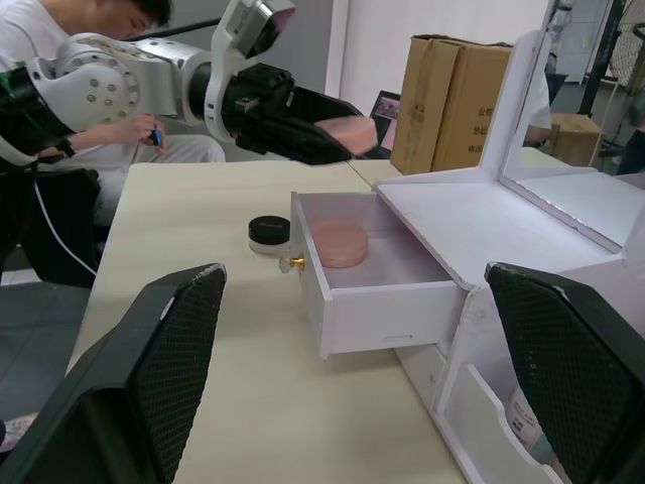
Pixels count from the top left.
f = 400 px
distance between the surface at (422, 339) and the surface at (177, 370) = 21.9 cm
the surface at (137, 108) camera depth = 31.0 cm
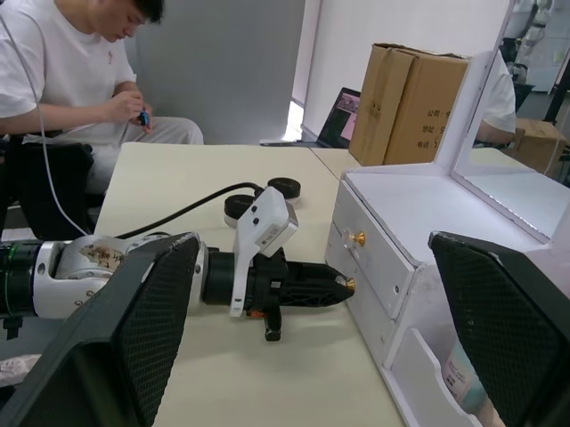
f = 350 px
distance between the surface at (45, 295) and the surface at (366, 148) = 61.6 cm
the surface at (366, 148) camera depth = 73.3 cm
